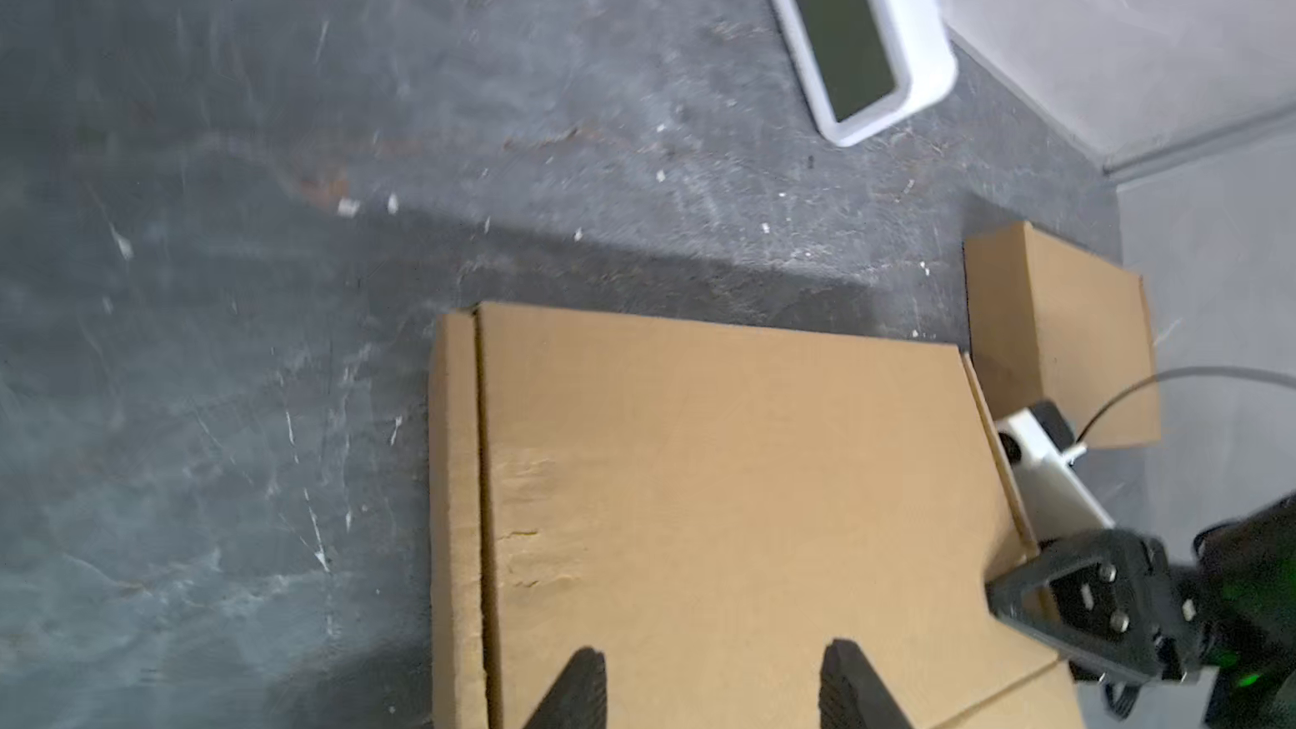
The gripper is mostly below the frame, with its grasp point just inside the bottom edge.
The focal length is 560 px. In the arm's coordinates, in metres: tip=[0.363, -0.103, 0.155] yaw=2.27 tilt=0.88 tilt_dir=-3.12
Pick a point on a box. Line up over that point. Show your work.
Box: pixel (713, 496)
Going straight down, the gripper lands at: (710, 684)
Offset right in the picture ≈ 0.066 m
Offset up in the picture ≈ 0.024 m
Picture right, in the arm's axes = (cos(yaw), sin(yaw)) = (cos(2.27), sin(2.27)) = (-0.644, 0.765)
Picture up, in the arm's axes = (-sin(yaw), cos(yaw)) = (-0.765, -0.644)
Move = offset right * picture right + offset up * picture up = 0.066 * (-0.644, 0.765) + 0.024 * (-0.765, -0.644) = (-0.061, 0.035) m
Target = tip + move = (0.363, -0.103) + (-0.061, 0.035) = (0.302, -0.068) m
Distance to move = sqrt((-0.061)^2 + 0.035^2) = 0.070 m
Lined up to begin with (within 0.02 m)? 0.070 >= 0.02, so no
